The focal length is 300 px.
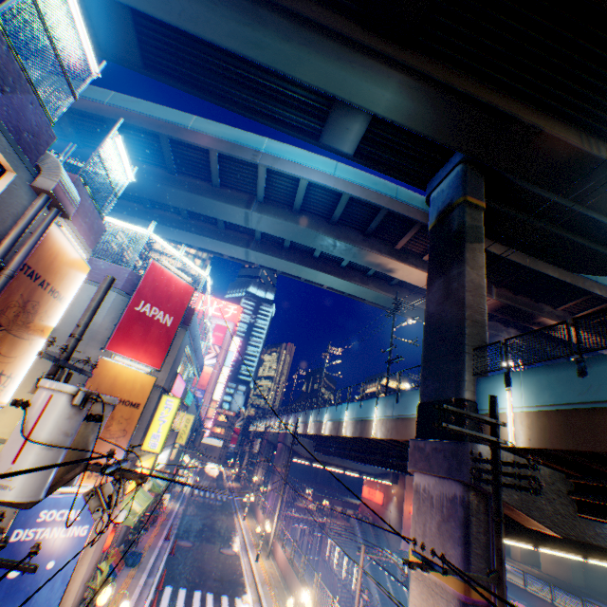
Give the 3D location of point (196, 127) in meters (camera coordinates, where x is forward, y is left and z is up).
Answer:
(21.52, 7.56, 12.47)

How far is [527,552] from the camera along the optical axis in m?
47.9

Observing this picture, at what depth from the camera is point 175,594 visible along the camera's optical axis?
1538 cm

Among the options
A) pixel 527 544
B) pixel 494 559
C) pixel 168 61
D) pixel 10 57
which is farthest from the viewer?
pixel 168 61

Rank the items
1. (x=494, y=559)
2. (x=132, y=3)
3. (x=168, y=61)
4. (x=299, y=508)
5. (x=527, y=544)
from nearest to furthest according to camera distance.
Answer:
(x=494, y=559) < (x=527, y=544) < (x=132, y=3) < (x=168, y=61) < (x=299, y=508)

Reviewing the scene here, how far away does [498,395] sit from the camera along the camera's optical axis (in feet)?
37.1

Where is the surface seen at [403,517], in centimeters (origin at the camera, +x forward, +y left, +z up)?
(3894, -1284, -2744)

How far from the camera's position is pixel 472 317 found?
45.4 ft

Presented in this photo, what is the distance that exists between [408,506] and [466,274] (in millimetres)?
37823

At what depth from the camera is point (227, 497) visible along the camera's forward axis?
4066 centimetres

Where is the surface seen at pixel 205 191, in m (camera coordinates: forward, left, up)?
(23.73, 7.68, 8.79)

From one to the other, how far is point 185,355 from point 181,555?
1316 centimetres

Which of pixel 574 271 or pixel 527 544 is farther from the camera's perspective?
pixel 574 271

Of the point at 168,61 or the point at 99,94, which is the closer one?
the point at 168,61

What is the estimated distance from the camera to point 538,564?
156ft

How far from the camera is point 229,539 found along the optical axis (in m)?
25.2

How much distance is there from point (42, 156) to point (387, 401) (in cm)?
1885

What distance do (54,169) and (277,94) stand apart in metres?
15.2

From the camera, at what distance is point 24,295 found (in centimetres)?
733

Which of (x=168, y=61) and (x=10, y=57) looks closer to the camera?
(x=10, y=57)

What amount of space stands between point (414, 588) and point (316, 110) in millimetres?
23770

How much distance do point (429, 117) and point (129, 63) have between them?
17.8 m

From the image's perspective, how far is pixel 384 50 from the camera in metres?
14.0
